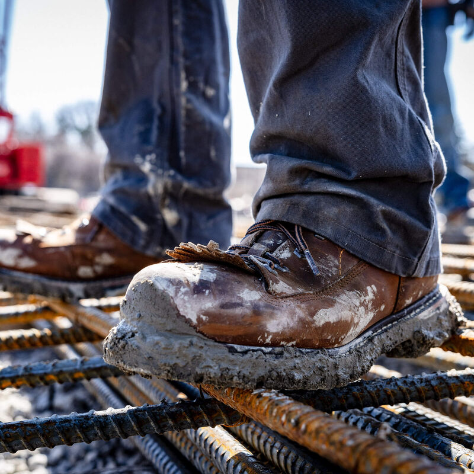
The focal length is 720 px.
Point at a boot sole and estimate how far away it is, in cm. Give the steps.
Location: (267, 364)
Opposite edges: (104, 349), (454, 332)
Span in the image = √((454 − 104)² + (349 − 332)²) = 350 px
True span ≈ 27.7 cm
Distance from the camera = focal length × true span / span in the image = 720 × 27.7 / 350 = 57.0 cm
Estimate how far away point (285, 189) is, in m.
0.660
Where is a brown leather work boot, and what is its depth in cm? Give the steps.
Location: (273, 313)
Opposite edges: (121, 317), (455, 308)
Span in the image = √((455 − 121)² + (317 − 308)²) = 334 px
True span ≈ 27.5 cm
Distance from the camera = focal length × true span / span in the image = 720 × 27.5 / 334 = 59.3 cm
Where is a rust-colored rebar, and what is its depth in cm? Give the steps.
Location: (394, 435)
Opposite edges: (335, 412), (473, 471)
Span in the image = √((473 − 335)² + (471 − 412)²) = 150 px
True span ≈ 12.8 cm
Distance from the camera = focal length × true span / span in the image = 720 × 12.8 / 150 = 61.4 cm
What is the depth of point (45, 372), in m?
0.715
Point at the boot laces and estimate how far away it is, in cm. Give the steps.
Location: (271, 257)
Opposite edges: (230, 245), (308, 250)
Span in the image = √((308 − 230)² + (250 − 245)²) = 78 px
True span ≈ 6.9 cm
Distance from the camera = focal length × true span / span in the image = 720 × 6.9 / 78 = 63.7 cm
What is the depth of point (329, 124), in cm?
64.7
